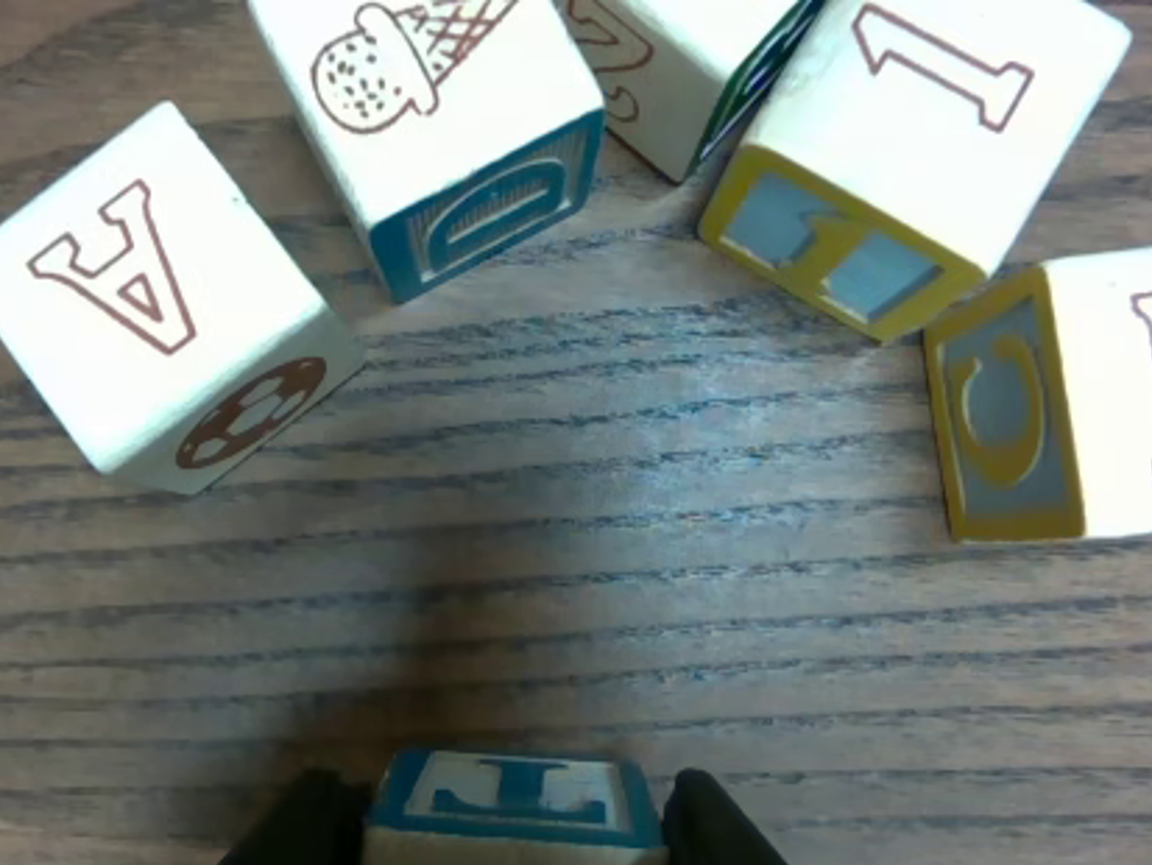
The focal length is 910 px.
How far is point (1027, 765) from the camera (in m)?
0.119
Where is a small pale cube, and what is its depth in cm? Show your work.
Position in the image: (165, 325)
Edges: (46, 399), (267, 229)
Apparent span = sqrt((267 - 46)^2 + (399 - 229)^2) = 279 px
Actual span ≈ 3.0 cm
Depth = focal length * actual span / apparent span = 910 * 3.0 / 279 = 9.8 cm
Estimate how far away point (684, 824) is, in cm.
8.1
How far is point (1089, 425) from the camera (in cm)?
9.2
